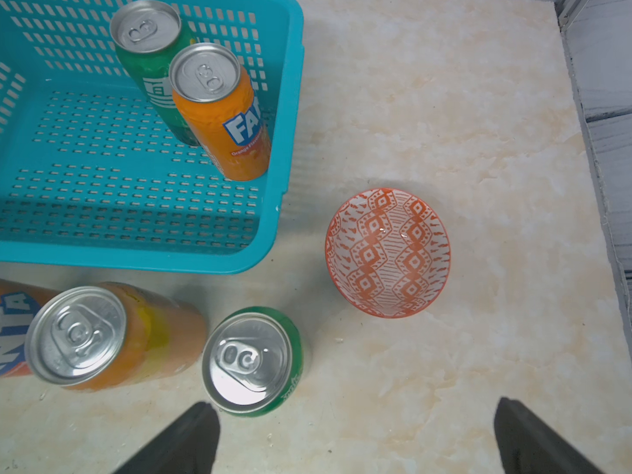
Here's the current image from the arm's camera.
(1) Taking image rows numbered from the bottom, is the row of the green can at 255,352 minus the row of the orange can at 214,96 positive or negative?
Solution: negative
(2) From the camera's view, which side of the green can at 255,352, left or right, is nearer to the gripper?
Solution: right
